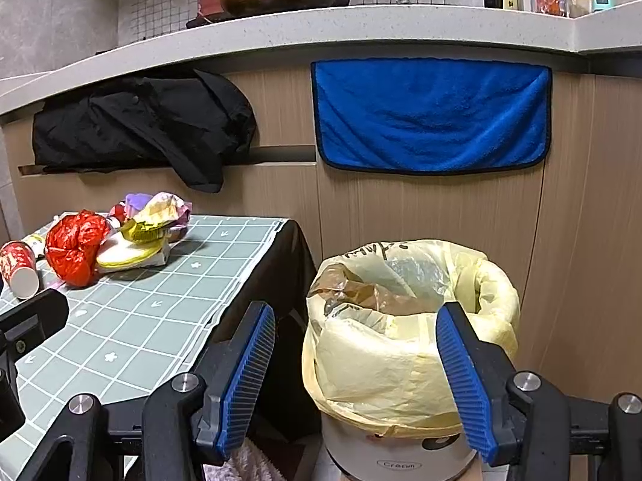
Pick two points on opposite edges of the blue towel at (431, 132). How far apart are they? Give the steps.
Real span ≈ 17.3 cm
Edge pixels: (431, 58), (431, 174)
Span in the image = 174 - 58 = 116 px
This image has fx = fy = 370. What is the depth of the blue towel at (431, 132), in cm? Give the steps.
Distance = focal length × real span / span in the image = 370 × 17.3 / 116 = 55.2 cm
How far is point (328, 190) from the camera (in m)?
0.60
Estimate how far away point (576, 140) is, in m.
0.49
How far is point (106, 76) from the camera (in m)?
0.56
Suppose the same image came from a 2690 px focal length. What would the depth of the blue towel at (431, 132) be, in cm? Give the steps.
Distance = focal length × real span / span in the image = 2690 × 17.3 / 116 = 401.2 cm
